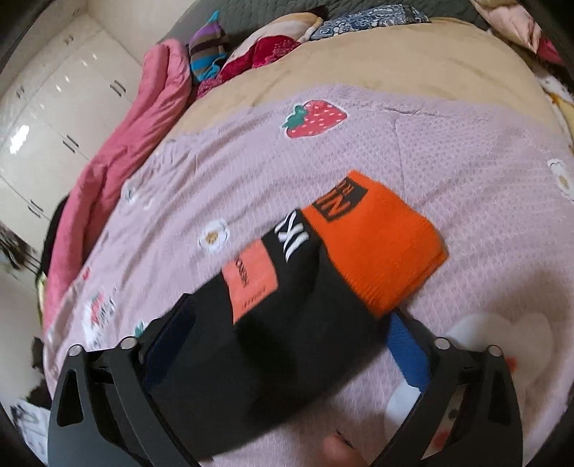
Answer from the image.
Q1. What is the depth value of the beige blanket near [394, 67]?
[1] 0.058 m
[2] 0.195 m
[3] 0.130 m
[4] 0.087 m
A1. 2

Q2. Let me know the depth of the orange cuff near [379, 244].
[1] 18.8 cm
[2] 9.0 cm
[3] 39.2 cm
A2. 2

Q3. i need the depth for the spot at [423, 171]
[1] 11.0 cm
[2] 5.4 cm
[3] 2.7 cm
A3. 1

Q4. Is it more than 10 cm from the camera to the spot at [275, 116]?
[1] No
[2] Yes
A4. 2

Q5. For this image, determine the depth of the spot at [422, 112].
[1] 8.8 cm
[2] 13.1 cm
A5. 2

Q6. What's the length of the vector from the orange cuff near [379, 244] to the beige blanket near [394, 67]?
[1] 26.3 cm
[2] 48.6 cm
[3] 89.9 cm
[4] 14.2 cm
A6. 1

